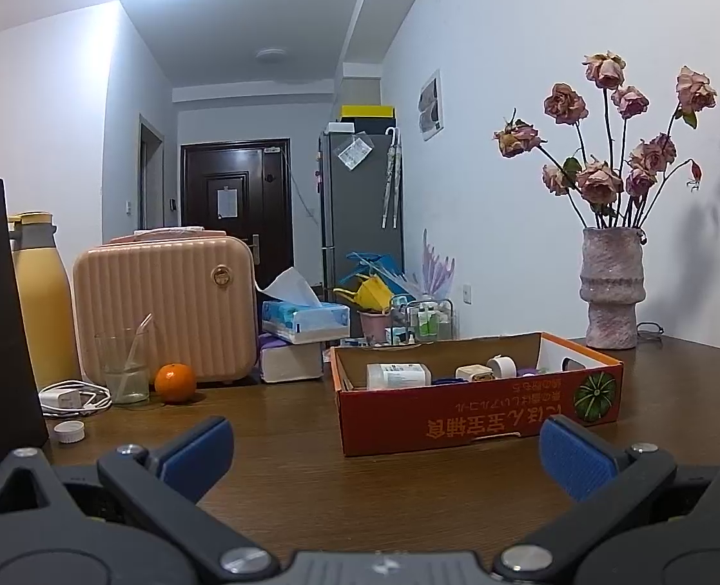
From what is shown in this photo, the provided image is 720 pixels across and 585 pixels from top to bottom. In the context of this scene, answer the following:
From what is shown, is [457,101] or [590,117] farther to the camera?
[457,101]

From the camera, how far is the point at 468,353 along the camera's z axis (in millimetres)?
682

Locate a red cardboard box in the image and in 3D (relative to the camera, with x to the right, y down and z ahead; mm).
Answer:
(475, 413), at (115, 122, 465)

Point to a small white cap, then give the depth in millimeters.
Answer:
(69,433), 484 millimeters

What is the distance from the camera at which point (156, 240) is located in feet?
2.420

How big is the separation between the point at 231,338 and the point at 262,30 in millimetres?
3393

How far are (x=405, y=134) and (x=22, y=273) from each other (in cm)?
276.8

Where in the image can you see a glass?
(124, 365)

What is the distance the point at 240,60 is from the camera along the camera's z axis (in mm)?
3865

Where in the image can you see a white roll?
(502,366)

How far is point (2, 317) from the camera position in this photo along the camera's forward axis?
0.425m

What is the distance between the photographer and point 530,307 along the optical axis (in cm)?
161.5

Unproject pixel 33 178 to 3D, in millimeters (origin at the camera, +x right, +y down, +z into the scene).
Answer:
(-2057, -712, 2453)

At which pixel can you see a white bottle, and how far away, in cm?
(398, 376), 61.6 cm

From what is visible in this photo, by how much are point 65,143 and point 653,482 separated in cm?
321.0

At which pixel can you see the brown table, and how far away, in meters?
(288,478), 0.423 meters

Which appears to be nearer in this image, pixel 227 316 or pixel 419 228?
pixel 227 316

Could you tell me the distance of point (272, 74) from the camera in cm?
427.4

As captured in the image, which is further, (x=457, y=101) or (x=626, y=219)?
(x=457, y=101)

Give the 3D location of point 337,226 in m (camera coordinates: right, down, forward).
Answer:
(-0.156, -0.450, 3.286)

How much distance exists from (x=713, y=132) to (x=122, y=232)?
3.236 meters

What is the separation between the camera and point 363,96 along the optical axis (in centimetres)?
380.2

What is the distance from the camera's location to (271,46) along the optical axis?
3.646 m
